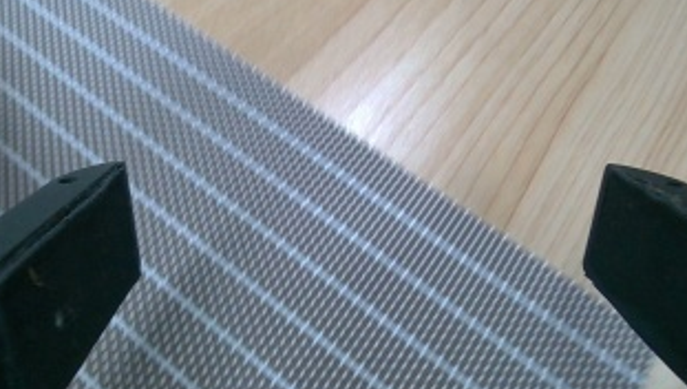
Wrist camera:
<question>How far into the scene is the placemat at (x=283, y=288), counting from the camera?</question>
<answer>0.116 m</answer>
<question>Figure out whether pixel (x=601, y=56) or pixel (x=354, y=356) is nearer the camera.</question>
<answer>pixel (x=354, y=356)</answer>
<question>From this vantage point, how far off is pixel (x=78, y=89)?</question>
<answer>0.134 m</answer>
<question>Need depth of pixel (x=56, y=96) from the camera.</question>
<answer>0.133 m</answer>
